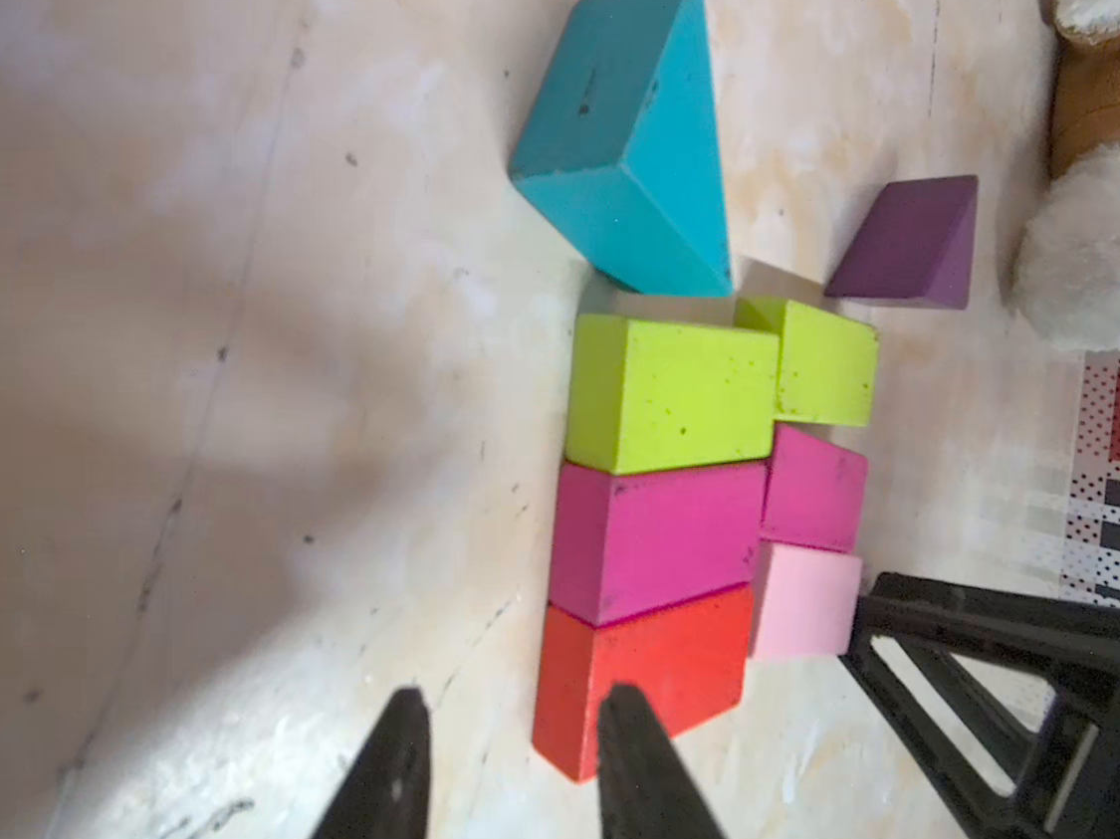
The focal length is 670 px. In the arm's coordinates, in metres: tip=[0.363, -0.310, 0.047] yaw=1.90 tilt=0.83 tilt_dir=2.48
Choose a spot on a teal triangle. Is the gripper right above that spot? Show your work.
Teal triangle: at (631, 126)
Where the gripper would land: (390, 644)
Gap right in the image ~ 0.026 m
Gap up in the image ~ 0.083 m
Image right, in the arm's axes = (cos(yaw), sin(yaw)) = (cos(1.90), sin(1.90)) = (-0.323, 0.946)
Image up, in the arm's axes = (-sin(yaw), cos(yaw)) = (-0.946, -0.323)
Move = gap right * image right + gap up * image up = 0.026 * (-0.323, 0.946) + 0.083 * (-0.946, -0.323) = (-0.087, -0.002) m
Target = tip + move = (0.363, -0.310) + (-0.087, -0.002) = (0.276, -0.312) m
Length of the move = sqrt((-0.087)**2 + (-0.002)**2) = 0.087 m
Lined up (within 0.02 m)? 0.087 >= 0.02, so no
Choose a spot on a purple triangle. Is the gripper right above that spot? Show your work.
Purple triangle: at (910, 241)
Where the gripper would land: (390, 644)
Gap right in the image ~ 0.177 m
Gap up in the image ~ 0.075 m
Image right, in the arm's axes = (cos(yaw), sin(yaw)) = (cos(1.90), sin(1.90)) = (-0.323, 0.946)
Image up, in the arm's axes = (-sin(yaw), cos(yaw)) = (-0.946, -0.323)
Move = gap right * image right + gap up * image up = 0.177 * (-0.323, 0.946) + 0.075 * (-0.946, -0.323) = (-0.128, 0.143) m
Target = tip + move = (0.363, -0.310) + (-0.128, 0.143) = (0.235, -0.167) m
Length of the move = sqrt((-0.128)**2 + 0.143**2) = 0.192 m
Lined up (within 0.02 m)? 0.192 >= 0.02, so no
